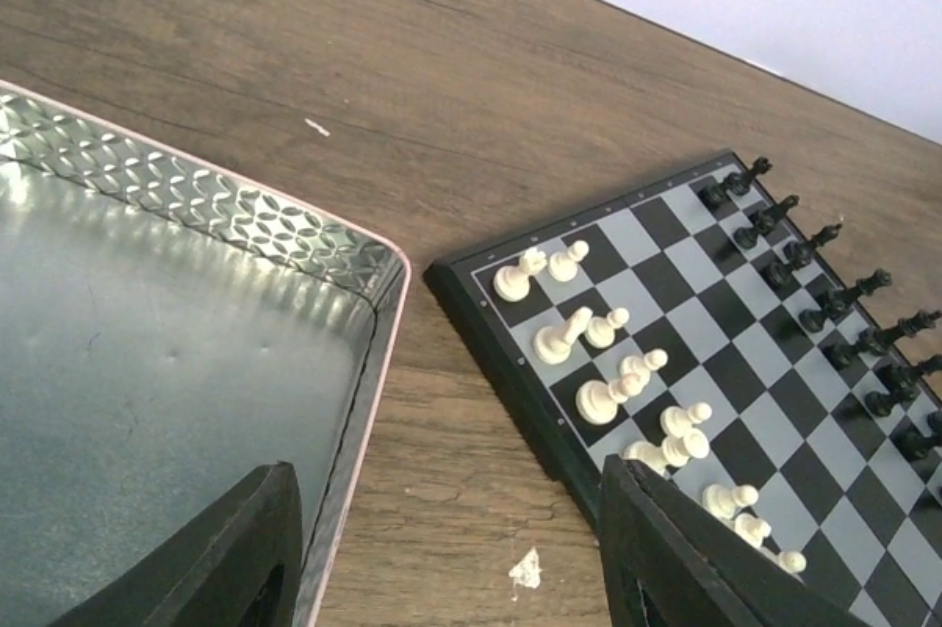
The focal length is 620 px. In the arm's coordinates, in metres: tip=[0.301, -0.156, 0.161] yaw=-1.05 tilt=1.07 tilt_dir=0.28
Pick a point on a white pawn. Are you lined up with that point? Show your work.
White pawn: at (600, 333)
Where the gripper would land if lowered straight down: (309, 579)
Offset right in the picture ≈ 0.133 m
Offset up in the picture ≈ 0.116 m
Picture right, in the arm's axes = (cos(yaw), sin(yaw)) = (cos(-1.05), sin(-1.05)) = (0.498, -0.867)
Picture up, in the arm's axes = (-sin(yaw), cos(yaw)) = (0.867, 0.498)
Move = offset right · picture right + offset up · picture up = 0.133 · (0.498, -0.867) + 0.116 · (0.867, 0.498) = (0.167, -0.058) m
Target = tip + move = (0.301, -0.156) + (0.167, -0.058) = (0.468, -0.214) m
Distance to move = √(0.167² + (-0.058)²) = 0.177 m
Lined up (within 0.02 m)? 0.177 ≥ 0.02, so no
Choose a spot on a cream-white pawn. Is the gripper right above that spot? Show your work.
Cream-white pawn: at (554, 341)
Where the gripper would land if lowered straight down: (309, 579)
Offset right in the picture ≈ 0.102 m
Offset up in the picture ≈ 0.104 m
Picture right, in the arm's axes = (cos(yaw), sin(yaw)) = (cos(-1.05), sin(-1.05)) = (0.498, -0.867)
Picture up, in the arm's axes = (-sin(yaw), cos(yaw)) = (0.867, 0.498)
Move = offset right · picture right + offset up · picture up = 0.102 · (0.498, -0.867) + 0.104 · (0.867, 0.498) = (0.141, -0.037) m
Target = tip + move = (0.301, -0.156) + (0.141, -0.037) = (0.442, -0.193) m
Distance to move = √(0.141² + (-0.037)²) = 0.146 m
Lined up (within 0.02 m)? 0.146 ≥ 0.02, so no
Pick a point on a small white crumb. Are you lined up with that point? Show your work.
Small white crumb: at (526, 576)
Where the gripper would land if lowered straight down: (309, 579)
Offset right in the picture ≈ 0.098 m
Offset up in the picture ≈ 0.011 m
Picture right, in the arm's axes = (cos(yaw), sin(yaw)) = (cos(-1.05), sin(-1.05)) = (0.498, -0.867)
Picture up, in the arm's axes = (-sin(yaw), cos(yaw)) = (0.867, 0.498)
Move = offset right · picture right + offset up · picture up = 0.098 · (0.498, -0.867) + 0.011 · (0.867, 0.498) = (0.058, -0.079) m
Target = tip + move = (0.301, -0.156) + (0.058, -0.079) = (0.359, -0.235) m
Distance to move = √(0.058² + (-0.079)²) = 0.098 m
Lined up (within 0.02 m)? 0.098 ≥ 0.02, so no
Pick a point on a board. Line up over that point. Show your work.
Board: at (794, 433)
Where the gripper would land if lowered straight down: (309, 579)
Offset right in the picture ≈ 0.257 m
Offset up in the picture ≈ 0.083 m
Picture right, in the arm's axes = (cos(yaw), sin(yaw)) = (cos(-1.05), sin(-1.05)) = (0.498, -0.867)
Picture up, in the arm's axes = (-sin(yaw), cos(yaw)) = (0.867, 0.498)
Move = offset right · picture right + offset up · picture up = 0.257 · (0.498, -0.867) + 0.083 · (0.867, 0.498) = (0.200, -0.181) m
Target = tip + move = (0.301, -0.156) + (0.200, -0.181) = (0.501, -0.337) m
Distance to move = √(0.200² + (-0.181)²) = 0.270 m
Already lined up (within 0.02 m)? 0.270 ≥ 0.02, so no
